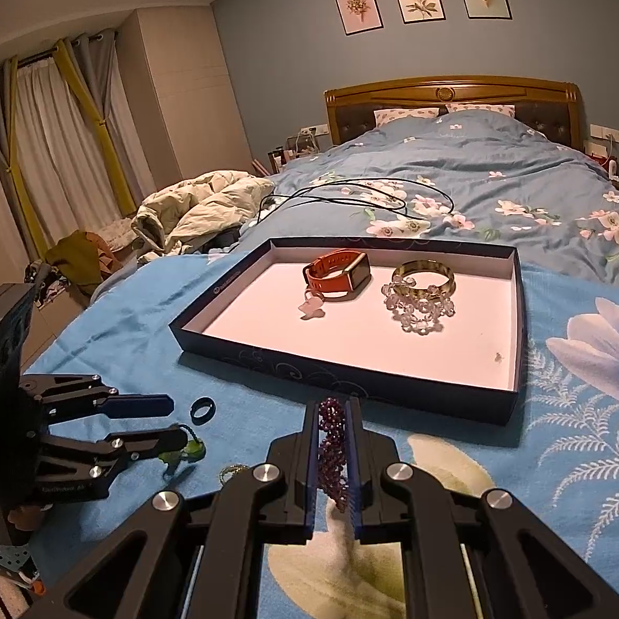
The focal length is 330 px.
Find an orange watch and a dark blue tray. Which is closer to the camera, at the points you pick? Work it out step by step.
Orange watch: at (338, 278), depth ≈ 30.7 cm
Dark blue tray: at (354, 381), depth ≈ 20.8 cm
Compare the depths: 20.8 < 30.7
Closer to the camera: dark blue tray
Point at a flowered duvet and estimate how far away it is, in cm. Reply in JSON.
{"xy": [475, 178], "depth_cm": 90.9}
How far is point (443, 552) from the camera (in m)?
0.05
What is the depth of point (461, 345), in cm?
23.5
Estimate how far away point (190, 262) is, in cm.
49.3
